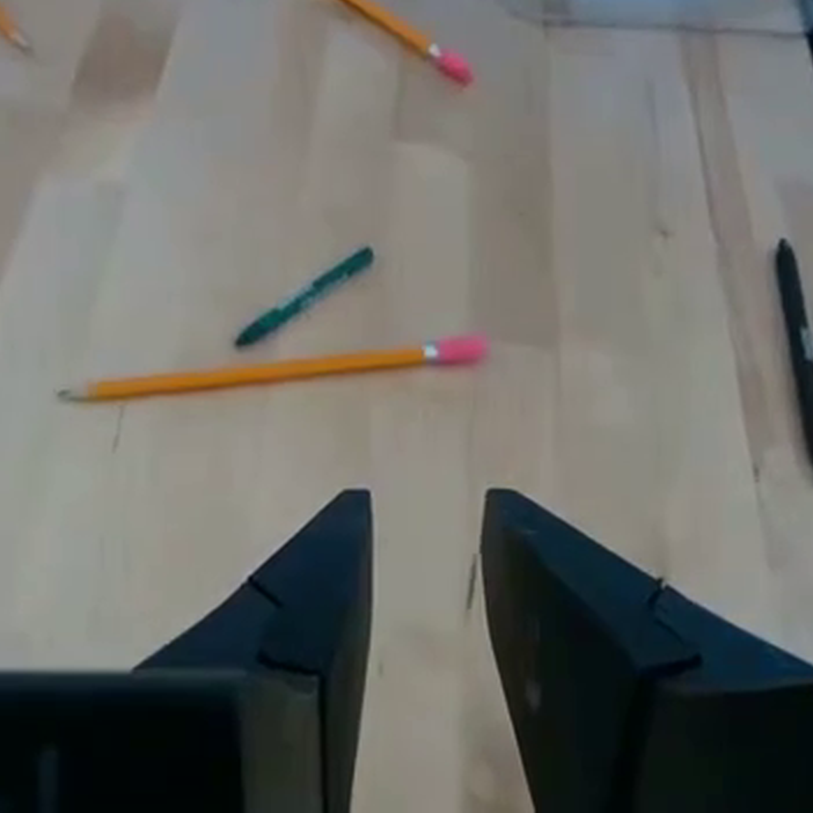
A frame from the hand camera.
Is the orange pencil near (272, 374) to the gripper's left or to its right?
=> Left
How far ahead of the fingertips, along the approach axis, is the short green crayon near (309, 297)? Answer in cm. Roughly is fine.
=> 28 centimeters
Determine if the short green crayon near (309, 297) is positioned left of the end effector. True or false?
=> True
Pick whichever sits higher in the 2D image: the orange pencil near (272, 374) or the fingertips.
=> The orange pencil near (272, 374)
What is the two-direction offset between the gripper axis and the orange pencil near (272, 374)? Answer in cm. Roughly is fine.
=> Left: 5 centimeters and down: 5 centimeters
